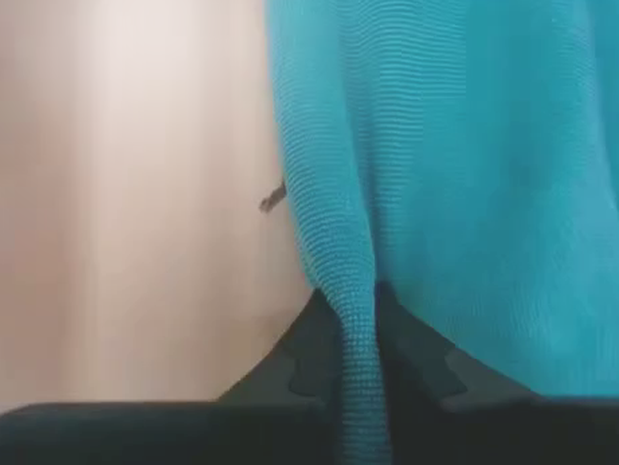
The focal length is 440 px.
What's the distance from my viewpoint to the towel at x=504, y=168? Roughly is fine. Roughly 12 centimetres from the viewpoint.
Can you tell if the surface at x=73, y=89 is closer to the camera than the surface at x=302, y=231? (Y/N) N.
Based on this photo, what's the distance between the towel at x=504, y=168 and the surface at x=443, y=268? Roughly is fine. I'd say 3 centimetres.
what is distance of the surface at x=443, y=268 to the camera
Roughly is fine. Around 12 centimetres.
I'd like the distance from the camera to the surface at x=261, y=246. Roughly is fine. Around 12 centimetres.
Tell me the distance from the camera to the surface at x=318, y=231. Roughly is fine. It's 10 centimetres away.
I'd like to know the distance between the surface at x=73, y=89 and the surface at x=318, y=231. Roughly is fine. Best guess: 10 centimetres.
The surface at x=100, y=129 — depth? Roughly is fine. It's 14 centimetres away.
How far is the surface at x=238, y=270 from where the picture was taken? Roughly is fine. The depth is 12 centimetres.
